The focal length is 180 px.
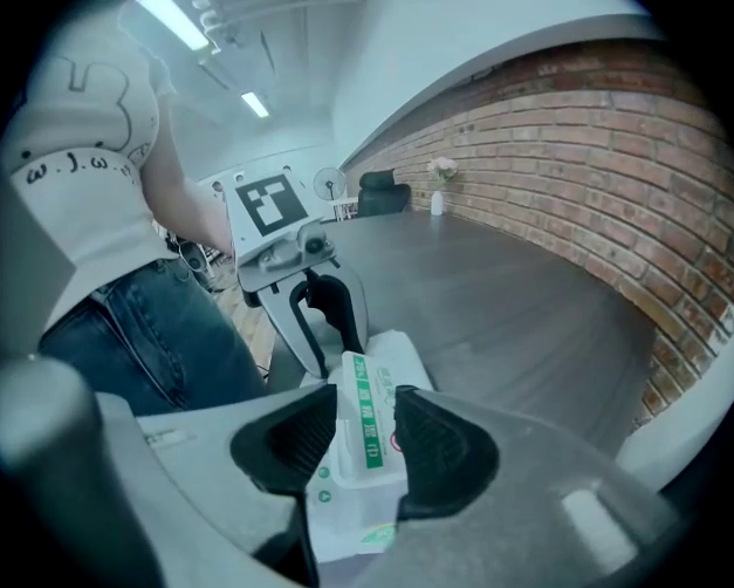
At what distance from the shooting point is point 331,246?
19.1 cm

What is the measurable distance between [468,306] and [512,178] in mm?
656

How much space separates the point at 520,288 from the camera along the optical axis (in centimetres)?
30.7

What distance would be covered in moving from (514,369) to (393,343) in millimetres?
164

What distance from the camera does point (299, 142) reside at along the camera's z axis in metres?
3.54

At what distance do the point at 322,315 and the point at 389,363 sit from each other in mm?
179

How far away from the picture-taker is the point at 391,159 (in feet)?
4.85

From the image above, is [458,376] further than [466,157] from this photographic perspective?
No

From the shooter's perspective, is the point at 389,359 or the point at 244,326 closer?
the point at 389,359

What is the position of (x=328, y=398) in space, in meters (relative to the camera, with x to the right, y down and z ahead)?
(-0.020, 0.055, 0.082)

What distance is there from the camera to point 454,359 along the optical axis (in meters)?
0.21

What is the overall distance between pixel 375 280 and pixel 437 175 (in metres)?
0.85

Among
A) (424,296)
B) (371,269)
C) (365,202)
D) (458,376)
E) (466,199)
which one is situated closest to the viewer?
(458,376)

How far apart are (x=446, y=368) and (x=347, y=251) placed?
1.556 ft

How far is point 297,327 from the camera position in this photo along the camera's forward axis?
0.15 meters

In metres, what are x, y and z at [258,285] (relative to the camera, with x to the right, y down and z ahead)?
(-0.102, -0.009, 0.149)

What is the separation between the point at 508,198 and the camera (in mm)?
557

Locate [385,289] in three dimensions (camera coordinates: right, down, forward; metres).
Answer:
(0.038, -0.008, 0.358)

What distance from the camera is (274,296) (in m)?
0.15

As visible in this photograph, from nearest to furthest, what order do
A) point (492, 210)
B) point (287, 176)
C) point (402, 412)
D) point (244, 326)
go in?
point (402, 412) → point (287, 176) → point (492, 210) → point (244, 326)

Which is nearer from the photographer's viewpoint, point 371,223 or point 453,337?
point 453,337

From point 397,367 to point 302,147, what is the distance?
543.0cm

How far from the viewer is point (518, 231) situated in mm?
562
